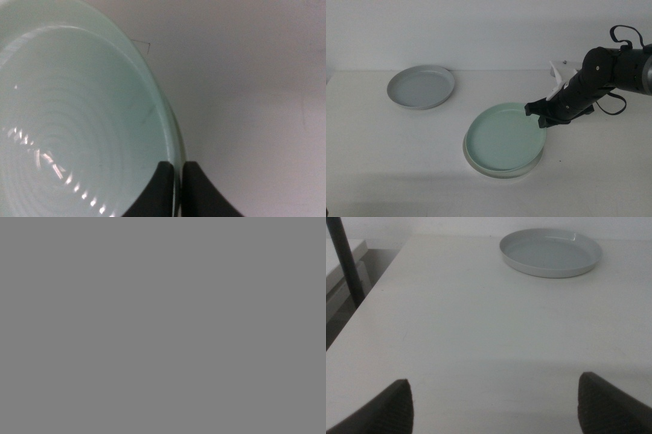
TCP centering move for the dark pole near (342,253): 20.1 cm left, 2.4 cm up
the dark pole near (342,253) distance along gripper axis: 28.5 cm
